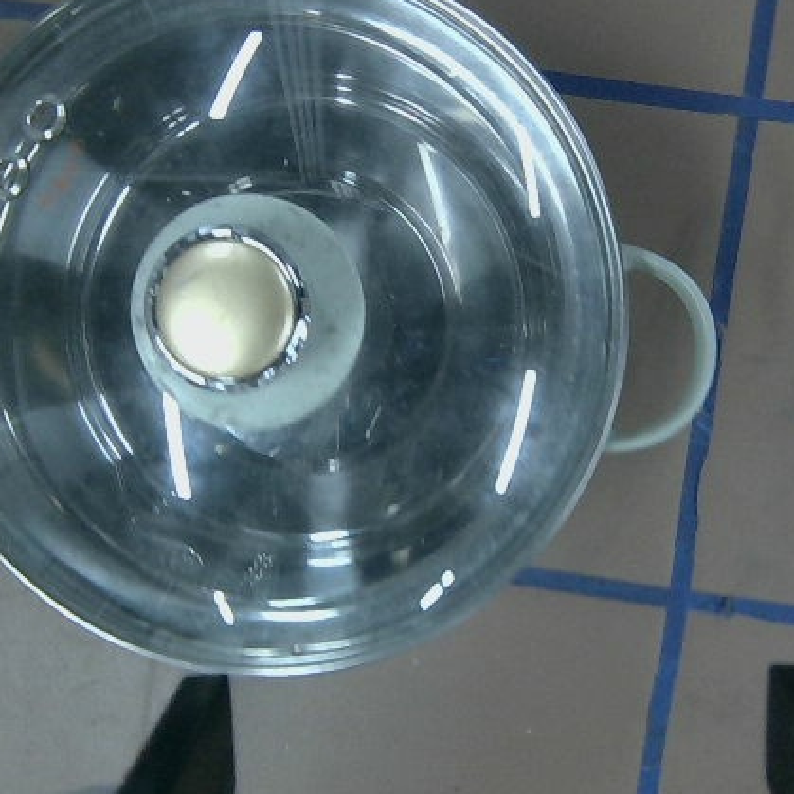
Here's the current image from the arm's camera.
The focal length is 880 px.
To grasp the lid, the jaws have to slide left.
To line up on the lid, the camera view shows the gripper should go up.
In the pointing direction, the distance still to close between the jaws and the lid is 0.08 metres.
